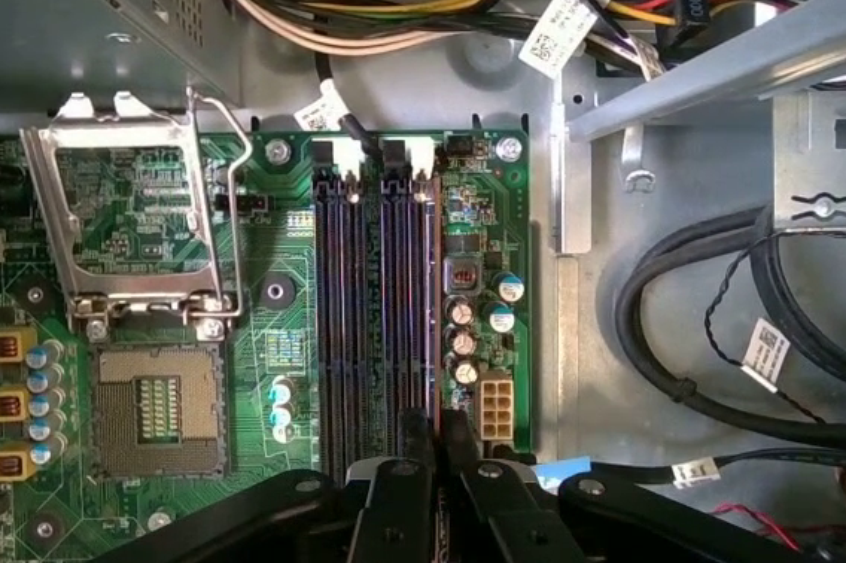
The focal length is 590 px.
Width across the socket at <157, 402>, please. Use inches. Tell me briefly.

The width across the socket at <157, 402> works out to 1.5 in.

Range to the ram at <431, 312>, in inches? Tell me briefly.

The range from the camera to the ram at <431, 312> is 6.9 in.

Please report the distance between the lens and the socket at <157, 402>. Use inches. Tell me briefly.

The camera is separated from the socket at <157, 402> by 7.2 in.

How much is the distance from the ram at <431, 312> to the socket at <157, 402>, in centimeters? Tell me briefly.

As the crow flies, the ram at <431, 312> to the socket at <157, 402> is 9.0 cm.

